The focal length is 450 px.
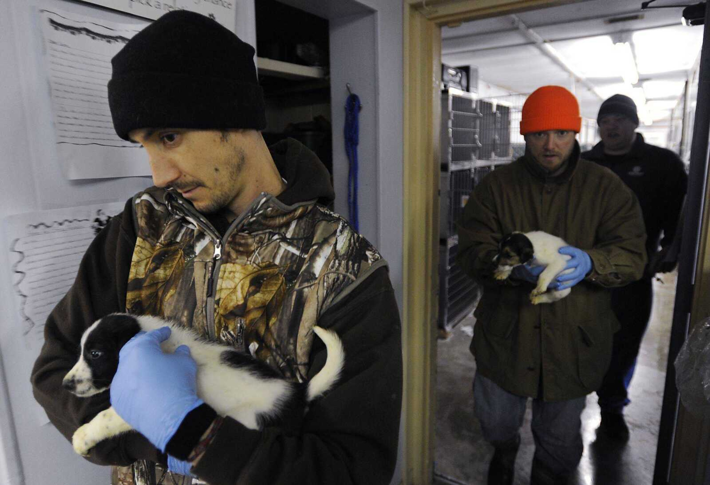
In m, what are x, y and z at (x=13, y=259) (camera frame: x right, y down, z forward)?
(-0.67, 0.03, 0.89)

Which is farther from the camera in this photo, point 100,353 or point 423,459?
point 423,459

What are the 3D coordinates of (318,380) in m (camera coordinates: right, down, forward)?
(-0.06, 0.23, 0.76)

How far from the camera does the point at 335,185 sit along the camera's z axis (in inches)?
75.0

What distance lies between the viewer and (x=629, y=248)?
1.67 meters

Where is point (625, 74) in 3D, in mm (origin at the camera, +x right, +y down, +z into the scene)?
(4151, -2576, 6949)

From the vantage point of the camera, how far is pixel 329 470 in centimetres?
66

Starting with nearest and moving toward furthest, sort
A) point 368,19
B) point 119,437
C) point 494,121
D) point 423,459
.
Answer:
point 119,437 → point 368,19 → point 423,459 → point 494,121

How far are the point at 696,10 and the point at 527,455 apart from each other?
6.91 ft

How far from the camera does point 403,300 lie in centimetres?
192

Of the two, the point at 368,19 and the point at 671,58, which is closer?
the point at 368,19

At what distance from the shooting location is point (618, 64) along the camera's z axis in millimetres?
6152

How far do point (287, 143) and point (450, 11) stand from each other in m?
1.08

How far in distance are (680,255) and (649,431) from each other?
1.55 m

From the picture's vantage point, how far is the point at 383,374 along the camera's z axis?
74 cm

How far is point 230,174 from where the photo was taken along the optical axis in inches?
32.8

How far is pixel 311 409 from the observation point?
76 centimetres

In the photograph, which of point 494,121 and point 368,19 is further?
point 494,121

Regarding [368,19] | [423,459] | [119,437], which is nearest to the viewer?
[119,437]

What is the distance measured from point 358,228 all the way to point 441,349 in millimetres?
2210

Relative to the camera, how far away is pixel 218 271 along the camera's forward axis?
33.8 inches

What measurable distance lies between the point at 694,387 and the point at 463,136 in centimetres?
298

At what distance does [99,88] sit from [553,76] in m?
7.49
